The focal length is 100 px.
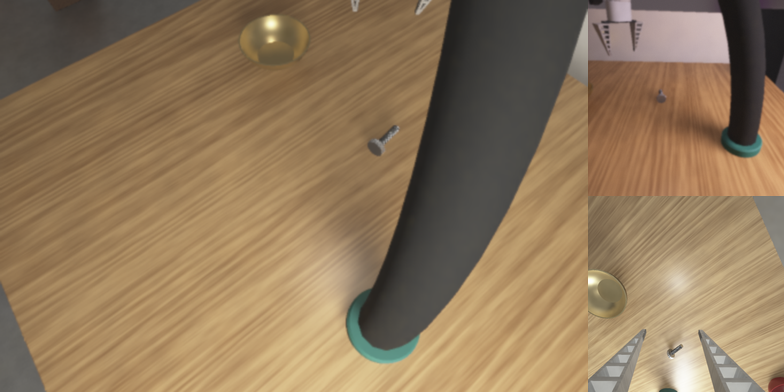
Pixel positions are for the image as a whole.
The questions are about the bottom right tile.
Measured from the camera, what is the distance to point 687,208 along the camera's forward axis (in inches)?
8.06

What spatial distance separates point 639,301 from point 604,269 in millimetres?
119

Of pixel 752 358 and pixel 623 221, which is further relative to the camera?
pixel 752 358

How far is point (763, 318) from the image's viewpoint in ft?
1.027

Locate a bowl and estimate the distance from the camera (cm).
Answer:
(600, 293), 24.5 cm

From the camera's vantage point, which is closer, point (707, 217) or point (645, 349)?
point (707, 217)

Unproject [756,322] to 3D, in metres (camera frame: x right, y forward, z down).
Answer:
(0.195, 0.316, 0.082)

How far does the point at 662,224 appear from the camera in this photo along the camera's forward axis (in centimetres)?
21.0

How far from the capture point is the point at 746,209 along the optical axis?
0.217 metres

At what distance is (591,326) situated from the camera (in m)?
0.285

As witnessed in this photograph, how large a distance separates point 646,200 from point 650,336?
0.349m

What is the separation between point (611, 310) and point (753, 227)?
388mm

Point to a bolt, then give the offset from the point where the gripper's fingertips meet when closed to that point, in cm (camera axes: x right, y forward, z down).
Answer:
(672, 352), offset (-2.2, 14.8, 12.4)

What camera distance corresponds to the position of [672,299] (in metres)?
0.272

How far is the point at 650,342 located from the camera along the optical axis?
1.049 ft

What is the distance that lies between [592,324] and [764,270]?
0.506 meters

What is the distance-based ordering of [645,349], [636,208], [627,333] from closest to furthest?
[636,208] < [627,333] < [645,349]

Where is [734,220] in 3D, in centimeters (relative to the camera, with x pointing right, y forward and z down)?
(9.6, 22.1, -15.0)

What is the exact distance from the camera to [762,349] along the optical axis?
356 millimetres
